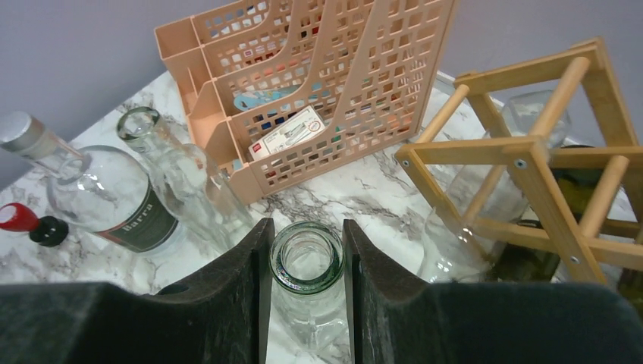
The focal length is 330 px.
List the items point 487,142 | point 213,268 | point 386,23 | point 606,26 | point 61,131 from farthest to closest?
point 61,131 → point 606,26 → point 386,23 → point 487,142 → point 213,268

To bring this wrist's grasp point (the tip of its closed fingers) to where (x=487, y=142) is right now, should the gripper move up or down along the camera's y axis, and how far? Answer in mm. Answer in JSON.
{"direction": "up", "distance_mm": 49}

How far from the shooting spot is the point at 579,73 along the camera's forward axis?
0.801 ft

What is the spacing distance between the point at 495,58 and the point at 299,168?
32.9cm

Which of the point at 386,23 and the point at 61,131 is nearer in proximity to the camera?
the point at 386,23

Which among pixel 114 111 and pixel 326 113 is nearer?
pixel 326 113

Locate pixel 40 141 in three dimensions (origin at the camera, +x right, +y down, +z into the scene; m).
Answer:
(-0.234, -0.035, 0.269)

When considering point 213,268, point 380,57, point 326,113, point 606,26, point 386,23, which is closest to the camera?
point 213,268

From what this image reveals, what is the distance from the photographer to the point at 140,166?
1.214 ft

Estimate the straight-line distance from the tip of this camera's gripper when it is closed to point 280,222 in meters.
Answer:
0.313

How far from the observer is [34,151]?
26.9 cm

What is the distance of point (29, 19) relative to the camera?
46.2 centimetres

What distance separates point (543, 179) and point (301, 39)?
378 millimetres

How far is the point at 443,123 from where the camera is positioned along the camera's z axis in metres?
0.319

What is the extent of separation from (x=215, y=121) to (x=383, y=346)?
50.5 cm

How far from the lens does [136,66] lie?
2.005 feet

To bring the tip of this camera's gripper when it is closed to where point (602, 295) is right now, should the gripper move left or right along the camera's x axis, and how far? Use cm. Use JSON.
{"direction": "right", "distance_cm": 3.4}

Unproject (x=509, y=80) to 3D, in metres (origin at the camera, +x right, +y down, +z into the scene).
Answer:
(0.173, -0.096, 0.303)

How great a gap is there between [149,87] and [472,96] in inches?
21.43

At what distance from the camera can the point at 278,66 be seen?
50.7 cm

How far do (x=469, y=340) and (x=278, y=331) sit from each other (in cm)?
39.8

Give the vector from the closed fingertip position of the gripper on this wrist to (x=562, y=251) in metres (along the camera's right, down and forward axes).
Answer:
(0.192, 0.034, 0.105)

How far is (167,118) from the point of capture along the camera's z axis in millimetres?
560

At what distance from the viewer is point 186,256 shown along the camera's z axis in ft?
1.449

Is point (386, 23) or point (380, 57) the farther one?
point (380, 57)

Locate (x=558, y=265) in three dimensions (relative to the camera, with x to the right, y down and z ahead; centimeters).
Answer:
(20.9, 7.3, 28.9)
